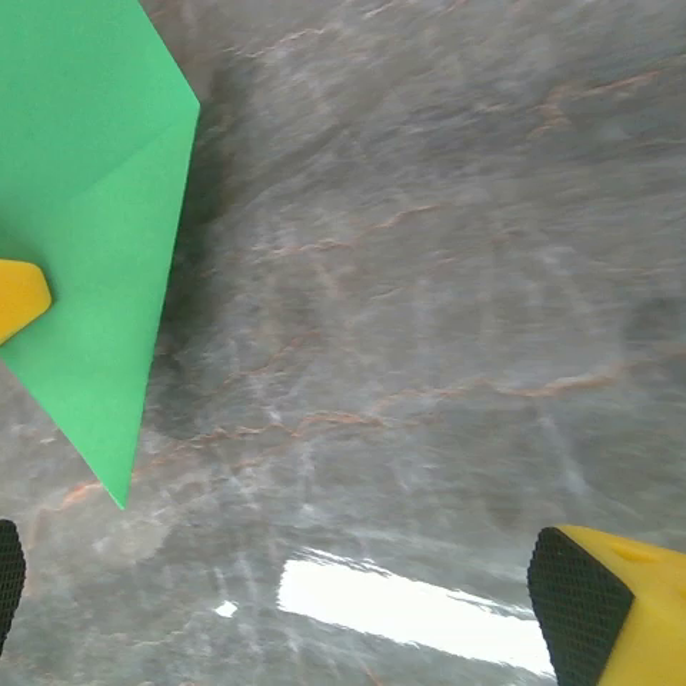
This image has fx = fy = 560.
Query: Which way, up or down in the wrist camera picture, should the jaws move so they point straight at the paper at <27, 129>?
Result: To be aimed dead at the paper at <27, 129>, I should move in my camera view up.
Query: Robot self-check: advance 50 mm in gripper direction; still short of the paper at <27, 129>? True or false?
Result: True
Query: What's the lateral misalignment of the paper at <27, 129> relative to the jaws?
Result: To line the gripper up with the paper at <27, 129>, it needs to move 77 mm to the left.
